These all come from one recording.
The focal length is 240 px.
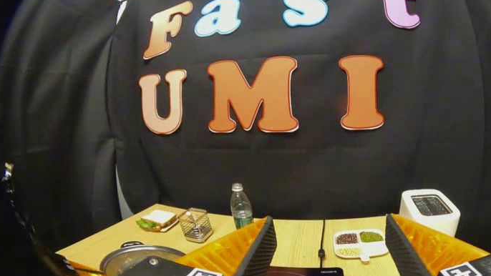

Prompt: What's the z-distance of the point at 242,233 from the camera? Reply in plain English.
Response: Roughly 5.3 inches from the viewpoint.

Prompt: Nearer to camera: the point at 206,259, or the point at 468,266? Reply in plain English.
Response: The point at 468,266 is nearer the lens.

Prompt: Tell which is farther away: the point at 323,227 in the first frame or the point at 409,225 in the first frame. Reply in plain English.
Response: That's the point at 323,227 in the first frame.

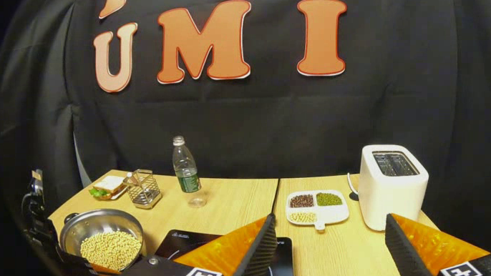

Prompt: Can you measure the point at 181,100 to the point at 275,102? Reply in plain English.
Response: I'd say 14.2 inches.

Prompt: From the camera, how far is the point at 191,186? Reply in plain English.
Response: Looks like 24.9 inches.

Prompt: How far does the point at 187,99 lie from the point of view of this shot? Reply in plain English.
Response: 32.9 inches from the camera.

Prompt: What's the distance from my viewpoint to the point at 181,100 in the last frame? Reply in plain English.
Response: It's about 33.2 inches away.

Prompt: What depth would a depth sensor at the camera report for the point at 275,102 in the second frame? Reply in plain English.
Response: 30.5 inches from the camera.

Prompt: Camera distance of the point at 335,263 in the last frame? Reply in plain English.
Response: Close to 14.1 inches.

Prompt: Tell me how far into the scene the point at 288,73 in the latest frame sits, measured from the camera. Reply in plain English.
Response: The point at 288,73 in the latest frame sits about 29.0 inches away.

